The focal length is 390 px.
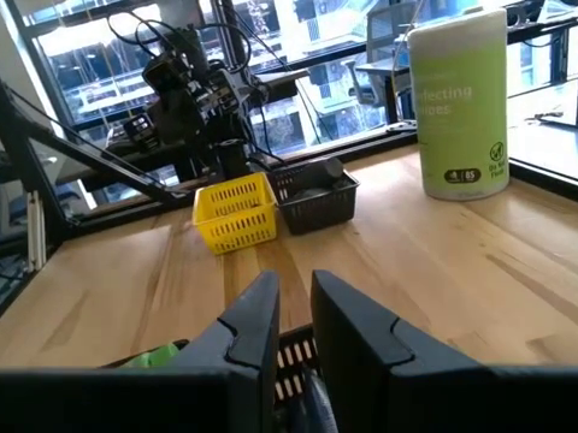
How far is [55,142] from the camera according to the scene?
2.172 ft

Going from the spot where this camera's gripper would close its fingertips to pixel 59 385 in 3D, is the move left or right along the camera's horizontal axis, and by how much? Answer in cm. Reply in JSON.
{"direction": "left", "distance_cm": 2.3}

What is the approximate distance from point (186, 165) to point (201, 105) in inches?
24.27

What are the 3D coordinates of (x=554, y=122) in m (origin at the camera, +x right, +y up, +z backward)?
(2.030, 0.726, -3.101)

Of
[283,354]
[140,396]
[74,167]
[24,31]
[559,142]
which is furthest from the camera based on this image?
[24,31]

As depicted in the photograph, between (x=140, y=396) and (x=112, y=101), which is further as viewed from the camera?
(x=112, y=101)

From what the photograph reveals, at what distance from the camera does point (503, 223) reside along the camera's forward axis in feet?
1.466

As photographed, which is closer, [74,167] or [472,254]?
[472,254]

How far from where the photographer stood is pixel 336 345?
8.3cm

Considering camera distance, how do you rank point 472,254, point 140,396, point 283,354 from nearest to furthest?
point 140,396, point 283,354, point 472,254

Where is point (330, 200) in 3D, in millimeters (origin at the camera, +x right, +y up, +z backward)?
(53, 21, -510)

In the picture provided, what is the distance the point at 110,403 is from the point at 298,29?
377.6cm

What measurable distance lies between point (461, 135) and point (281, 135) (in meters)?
3.227

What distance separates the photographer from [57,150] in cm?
66.4

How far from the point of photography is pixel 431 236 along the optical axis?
45.6cm

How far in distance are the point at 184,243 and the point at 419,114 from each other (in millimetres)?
377

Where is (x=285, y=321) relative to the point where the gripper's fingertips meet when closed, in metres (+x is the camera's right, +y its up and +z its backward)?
(-0.007, -0.082, -0.262)

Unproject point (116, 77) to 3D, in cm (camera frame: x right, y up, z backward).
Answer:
(-153.8, 123.8, -335.2)

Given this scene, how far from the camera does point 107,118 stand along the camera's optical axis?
3.432 m

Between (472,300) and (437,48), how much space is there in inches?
11.11

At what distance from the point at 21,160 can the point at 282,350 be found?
0.637 m

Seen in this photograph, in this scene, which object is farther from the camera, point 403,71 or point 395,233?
point 403,71

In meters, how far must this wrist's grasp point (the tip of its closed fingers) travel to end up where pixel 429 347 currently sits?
0.049

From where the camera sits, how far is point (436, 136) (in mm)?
496

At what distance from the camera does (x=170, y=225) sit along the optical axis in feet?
2.223

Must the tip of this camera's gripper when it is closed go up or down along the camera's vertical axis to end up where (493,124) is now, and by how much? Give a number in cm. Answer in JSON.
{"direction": "up", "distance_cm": 12.7}

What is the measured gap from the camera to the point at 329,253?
1.548 feet
